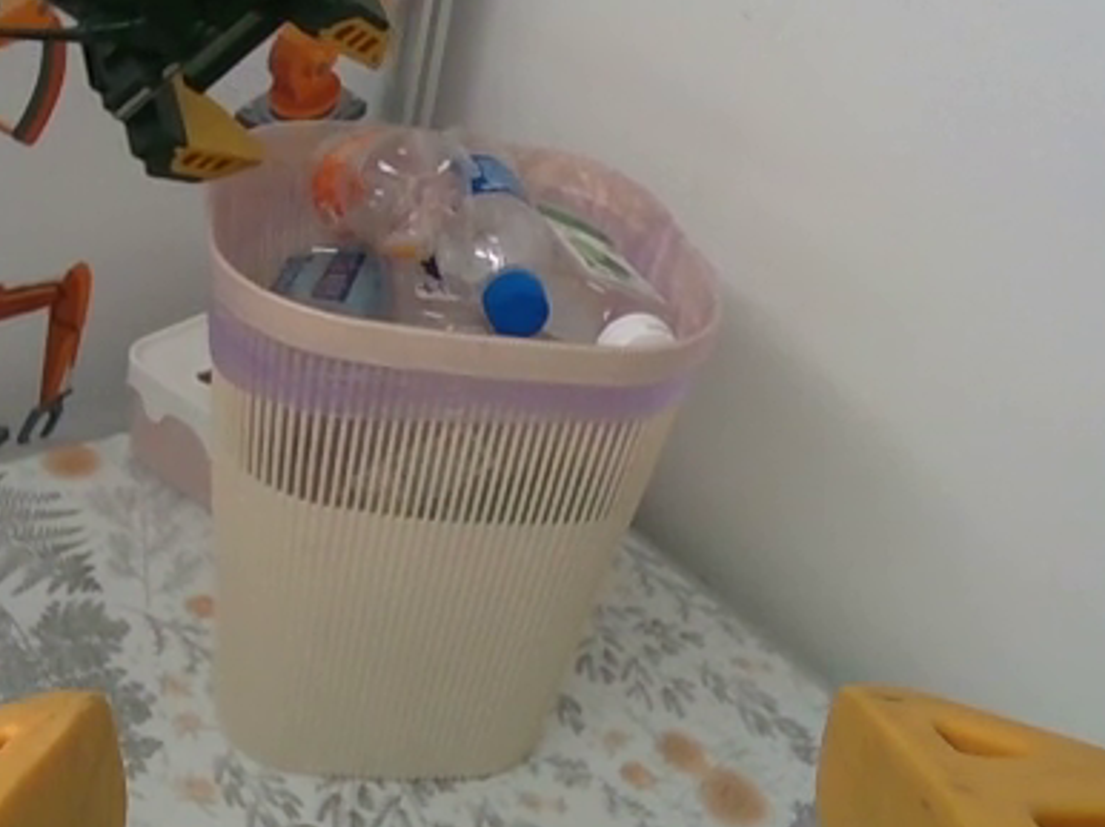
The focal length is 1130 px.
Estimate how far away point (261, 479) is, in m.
0.53
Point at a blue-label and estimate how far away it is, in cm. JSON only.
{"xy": [490, 178], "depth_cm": 60.8}
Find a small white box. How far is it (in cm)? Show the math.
Pixel: (170, 364)
Opposite edges: (170, 327), (170, 485)
Size in pixels = 485 - 327 = 158 px
Real size ≈ 11.5 cm
Distance = focal length × real size / size in pixels = 1130 × 11.5 / 158 = 82.2 cm
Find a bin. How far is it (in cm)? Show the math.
Pixel: (425, 493)
Opposite edges: (210, 450), (659, 450)
Size in pixels = 659 - 210 = 449 px
Real size ≈ 21.7 cm
Distance = focal length × real size / size in pixels = 1130 × 21.7 / 449 = 54.6 cm
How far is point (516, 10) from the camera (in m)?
0.94
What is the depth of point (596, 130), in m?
0.89
